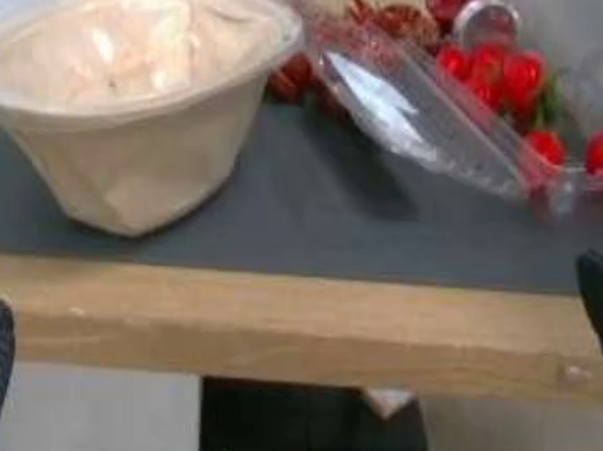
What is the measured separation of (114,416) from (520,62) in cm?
83.1

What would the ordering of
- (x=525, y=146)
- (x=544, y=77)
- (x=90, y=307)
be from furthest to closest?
(x=544, y=77) > (x=525, y=146) > (x=90, y=307)

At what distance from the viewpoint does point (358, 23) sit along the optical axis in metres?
0.491

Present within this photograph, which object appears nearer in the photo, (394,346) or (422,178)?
(394,346)

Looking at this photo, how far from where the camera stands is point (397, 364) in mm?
286

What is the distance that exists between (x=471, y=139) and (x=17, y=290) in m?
0.244

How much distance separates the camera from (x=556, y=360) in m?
0.288

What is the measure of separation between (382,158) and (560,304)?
0.129 meters

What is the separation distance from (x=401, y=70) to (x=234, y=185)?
15.2 centimetres

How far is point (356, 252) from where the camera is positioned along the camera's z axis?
1.074 feet

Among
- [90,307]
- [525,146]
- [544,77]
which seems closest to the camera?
[90,307]

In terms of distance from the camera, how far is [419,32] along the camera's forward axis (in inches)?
21.23

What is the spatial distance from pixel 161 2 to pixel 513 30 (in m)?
0.267

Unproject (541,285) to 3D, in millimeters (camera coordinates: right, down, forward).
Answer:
(109, 21, 322)

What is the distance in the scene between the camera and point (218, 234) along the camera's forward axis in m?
0.327

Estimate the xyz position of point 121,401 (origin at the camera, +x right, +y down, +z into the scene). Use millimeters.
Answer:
(-286, 211, 1058)

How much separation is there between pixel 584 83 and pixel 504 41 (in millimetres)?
82

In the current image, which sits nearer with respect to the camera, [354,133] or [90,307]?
[90,307]

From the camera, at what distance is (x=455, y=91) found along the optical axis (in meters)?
0.426

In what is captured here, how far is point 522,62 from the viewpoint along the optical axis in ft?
1.402

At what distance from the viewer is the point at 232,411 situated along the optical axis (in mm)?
1215

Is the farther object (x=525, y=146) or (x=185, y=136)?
(x=525, y=146)

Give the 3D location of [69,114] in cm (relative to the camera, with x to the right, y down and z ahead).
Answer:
(-8.5, -3.1, 24.5)
